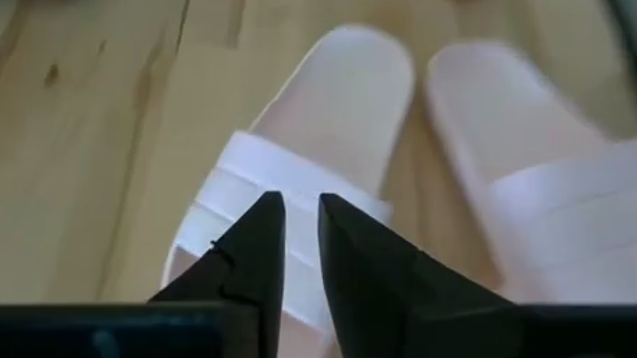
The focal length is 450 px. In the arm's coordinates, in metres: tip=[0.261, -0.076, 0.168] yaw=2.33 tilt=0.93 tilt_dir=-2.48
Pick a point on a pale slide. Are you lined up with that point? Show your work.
Pale slide: pixel (583, 198)
Spot straight below the gripper: (240, 332)
Gap right in the picture ≈ 0.158 m
Gap up in the picture ≈ 0.047 m
Picture right, in the arm's axes = (cos(yaw), sin(yaw)) = (cos(2.33), sin(2.33)) = (-0.688, 0.725)
Picture up, in the arm's axes = (-sin(yaw), cos(yaw)) = (-0.725, -0.688)
Move = gap right × picture right + gap up × picture up = 0.158 × (-0.688, 0.725) + 0.047 × (-0.725, -0.688) = (-0.143, 0.082) m
New position = tip + move = (0.261, -0.076) + (-0.143, 0.082) = (0.118, 0.006) m
Length of the move = √((-0.143)² + 0.082²) = 0.165 m
Lined up (within 0.02 m)? 0.165 ≥ 0.02, so no
